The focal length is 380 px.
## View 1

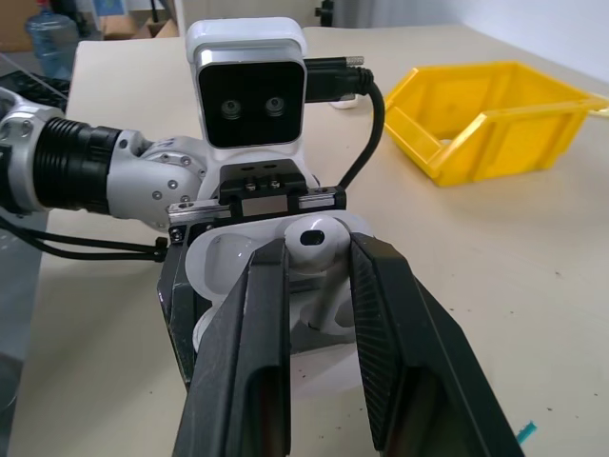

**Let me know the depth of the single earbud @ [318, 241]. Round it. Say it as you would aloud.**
four inches

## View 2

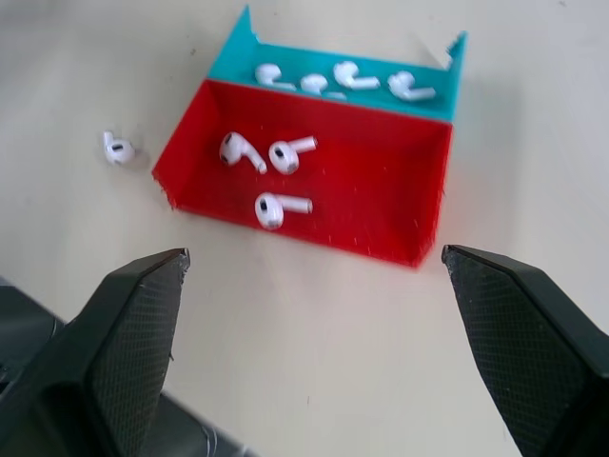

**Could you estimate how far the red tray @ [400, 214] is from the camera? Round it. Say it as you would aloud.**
eight inches

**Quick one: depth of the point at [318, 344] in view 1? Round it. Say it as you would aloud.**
five inches

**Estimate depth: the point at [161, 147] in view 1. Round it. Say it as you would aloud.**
nine inches

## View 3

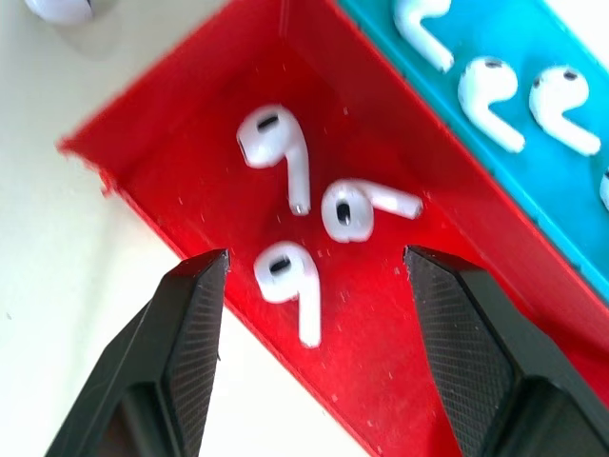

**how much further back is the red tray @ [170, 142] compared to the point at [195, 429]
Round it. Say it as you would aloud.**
two inches

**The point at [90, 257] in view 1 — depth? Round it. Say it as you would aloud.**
eleven inches

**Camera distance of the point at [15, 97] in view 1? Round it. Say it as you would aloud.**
nine inches

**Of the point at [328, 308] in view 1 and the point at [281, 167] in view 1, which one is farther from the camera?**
the point at [281, 167] in view 1

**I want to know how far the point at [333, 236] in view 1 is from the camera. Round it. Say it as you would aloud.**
four inches

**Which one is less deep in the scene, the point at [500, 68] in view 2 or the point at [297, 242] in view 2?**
the point at [297, 242] in view 2

